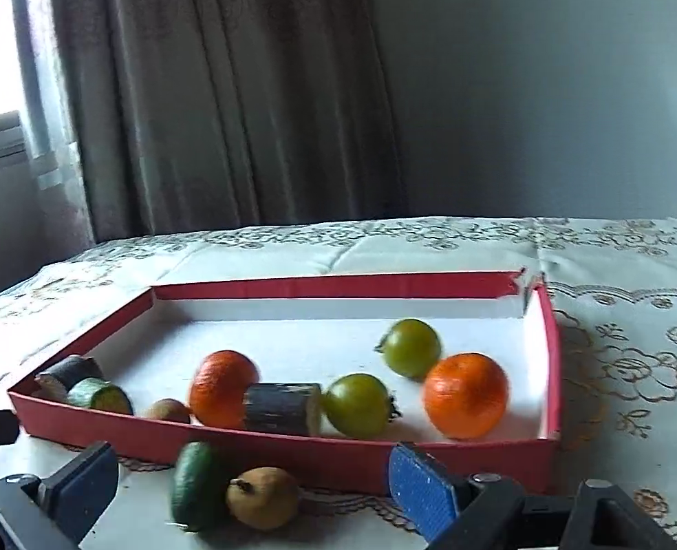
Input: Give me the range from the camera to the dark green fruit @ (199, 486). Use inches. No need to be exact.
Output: About 8 in
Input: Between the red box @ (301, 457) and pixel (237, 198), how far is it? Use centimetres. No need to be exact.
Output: About 88 cm
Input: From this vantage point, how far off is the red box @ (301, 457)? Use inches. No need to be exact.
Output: About 8 in
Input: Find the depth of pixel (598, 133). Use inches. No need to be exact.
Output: About 38 in
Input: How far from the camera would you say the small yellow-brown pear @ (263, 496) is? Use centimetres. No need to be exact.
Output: About 19 cm
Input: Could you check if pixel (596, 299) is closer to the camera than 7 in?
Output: Nope
